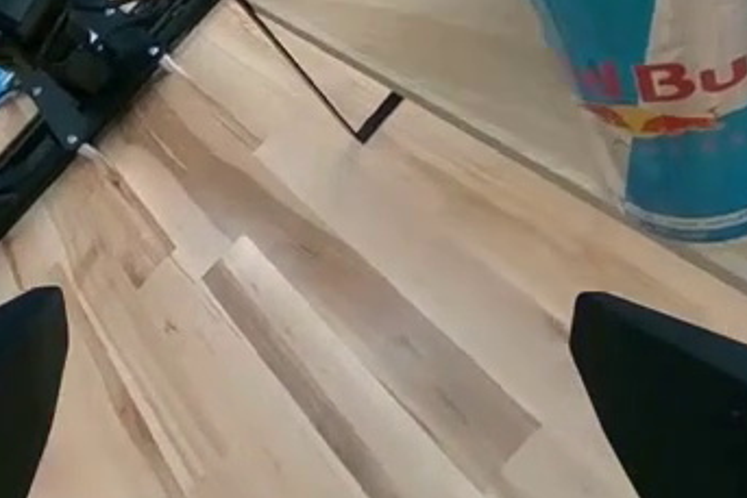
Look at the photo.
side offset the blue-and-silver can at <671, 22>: Right: 6.1cm.
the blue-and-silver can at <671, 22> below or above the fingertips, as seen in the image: Above.
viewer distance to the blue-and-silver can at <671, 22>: 12.5cm.
